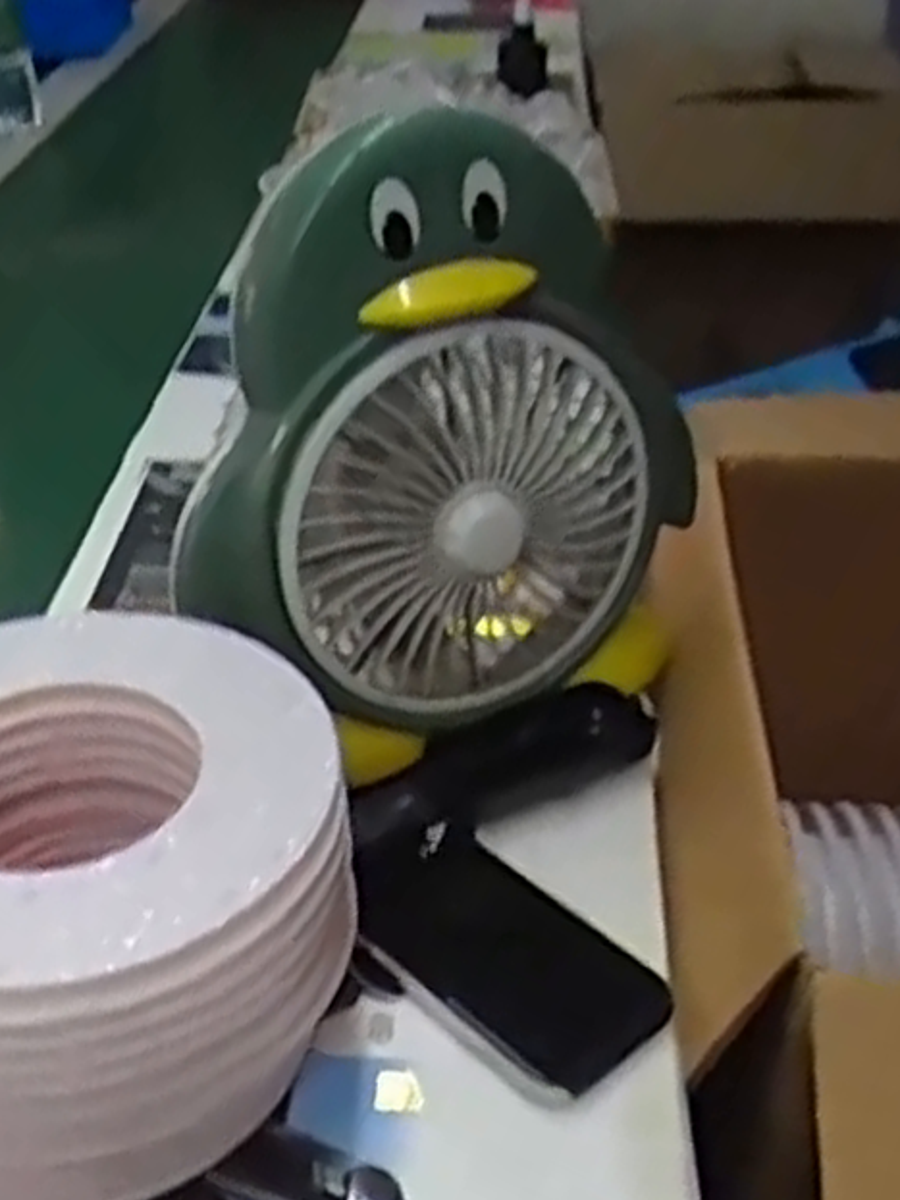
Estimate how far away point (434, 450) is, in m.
0.60
